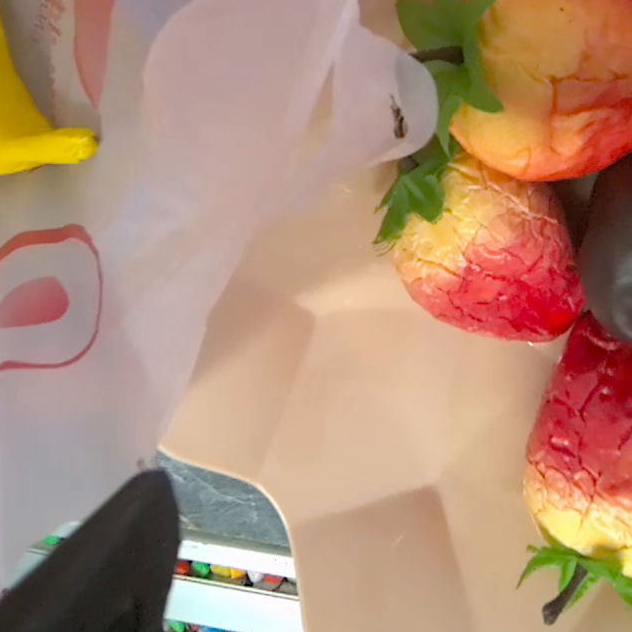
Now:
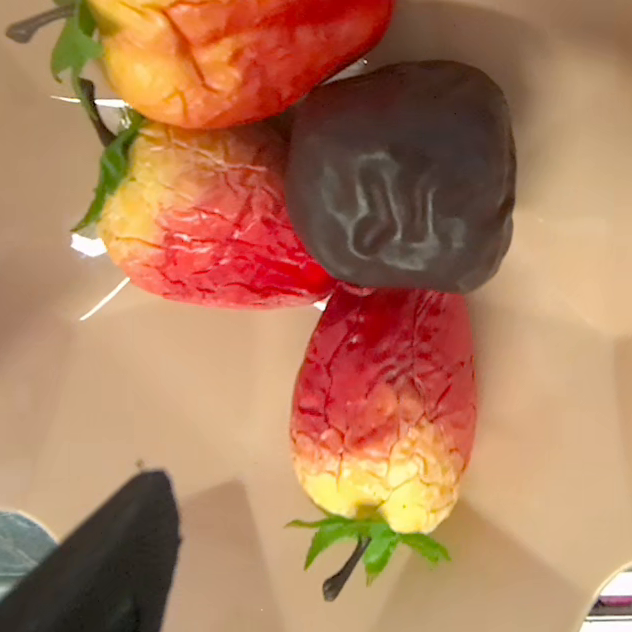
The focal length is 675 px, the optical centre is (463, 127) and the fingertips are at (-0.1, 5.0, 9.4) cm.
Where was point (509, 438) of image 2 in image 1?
out of view
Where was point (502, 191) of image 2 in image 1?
out of view
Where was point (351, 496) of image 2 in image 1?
[593, 536]
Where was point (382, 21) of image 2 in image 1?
out of view
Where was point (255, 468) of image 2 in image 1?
[455, 482]
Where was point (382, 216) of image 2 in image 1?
out of view
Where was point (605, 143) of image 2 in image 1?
out of view
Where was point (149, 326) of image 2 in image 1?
[377, 331]
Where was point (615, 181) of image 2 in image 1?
out of view
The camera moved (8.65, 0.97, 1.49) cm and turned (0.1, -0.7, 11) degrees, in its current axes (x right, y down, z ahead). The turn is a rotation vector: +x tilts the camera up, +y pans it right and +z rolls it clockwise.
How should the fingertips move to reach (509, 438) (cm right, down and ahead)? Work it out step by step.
In image 1: out of view, so can't triangulate
Depth by eye ≈ 19.9 cm
Right of the camera ≈ 1.3 cm
Down from the camera ≈ 8.6 cm
From the fingertips = (right, down, depth) − fingertips = (1.3, 8.6, 19.9) − (-0.1, 5.0, 9.4) = (1.4, 3.6, 10.5) cm
If I closed now, would that point be between the fingertips? no
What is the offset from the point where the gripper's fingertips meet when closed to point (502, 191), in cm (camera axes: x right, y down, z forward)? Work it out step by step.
In image 1: out of view, so can't triangulate
Depth by eye ≈ 16.2 cm
Right of the camera = (x − centre x) × depth ÷ focal length = (502 − 463) × 16.2 ÷ 675 = 0.9 cm
Down from the camera = (y − centre y) × depth ÷ focal length = (191 − 127) × 16.2 ÷ 675 = 1.5 cm
From the fingertips = (right, down, depth) − fingertips = (0.9, 1.5, 16.2) − (-0.1, 5.0, 9.4) = (1.0, -3.5, 6.8) cm
If I closed now, would that point be between the fingertips? no
